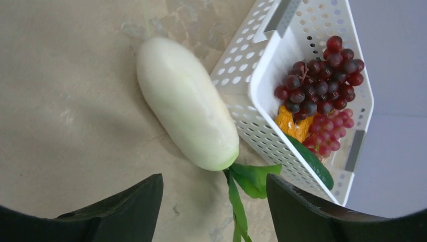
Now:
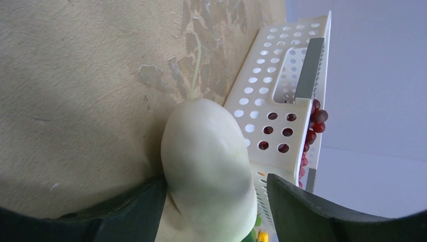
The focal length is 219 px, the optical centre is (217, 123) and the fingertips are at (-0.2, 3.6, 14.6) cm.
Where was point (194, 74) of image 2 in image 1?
[179, 30]
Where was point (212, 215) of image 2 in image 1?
[181, 129]
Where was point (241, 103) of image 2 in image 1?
[231, 52]
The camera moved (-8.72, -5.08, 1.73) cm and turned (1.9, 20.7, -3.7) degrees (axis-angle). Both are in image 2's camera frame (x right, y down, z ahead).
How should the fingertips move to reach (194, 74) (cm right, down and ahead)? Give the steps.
In image 1: (179, 30)
Lens distortion: small
Corrected for the turn = (179, 30) rotated by (-1.9, -20.7, 3.7) degrees = (96, 21)
Disparity in x = 96 - 194 = -98 px
Pixels from centre = 96 - 217 = -121 px
Depth = (focal length * move right - pixels from centre * move ahead) / disparity = (219 * (-8.72) - (-121) * 1.73) / (-98) = (-1909.68 - (-209.33)) / (-98) = -1700.35 / (-98) = 17.4 cm
Right of the camera = (x - centre x) * depth / focal length = (194 - 217) * 17.4 / 219 = -1.8 cm
Down from the camera = (y - centre y) * depth / focal length = (74 - 123) * 17.4 / 219 = -3.9 cm
From the fingertips = (right, down, depth) - fingertips = (-1.8, -3.9, 17.4) - (-0.2, 3.6, 14.6) = (-1.6, -7.5, 2.8) cm
Would closing now pinch that exact spot? no
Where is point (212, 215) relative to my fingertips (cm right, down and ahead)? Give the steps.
In image 1: (181, 129)
Lens distortion: small
Corrected for the turn = (181, 129) rotated by (-1.9, -20.7, 3.7) degrees = (90, 132)
Disparity in x = 90 - 212 = -122 px
Pixels from centre = 90 - 217 = -127 px
Depth = (focal length * move right - pixels from centre * move ahead) / disparity = (219 * (-8.72) - (-127) * 1.73) / (-122) = (-1909.68 - (-219.71)) / (-122) = -1689.97 / (-122) = 13.9 cm
Right of the camera = (x - centre x) * depth / focal length = (212 - 217) * 13.9 / 219 = -0.3 cm
Down from the camera = (y - centre y) * depth / focal length = (215 - 123) * 13.9 / 219 = 5.8 cm
From the fingertips = (right, down, depth) - fingertips = (-0.3, 5.8, 13.9) - (-0.2, 3.6, 14.6) = (-0.1, 2.2, -0.7) cm
Would closing now pinch that exact spot? maybe
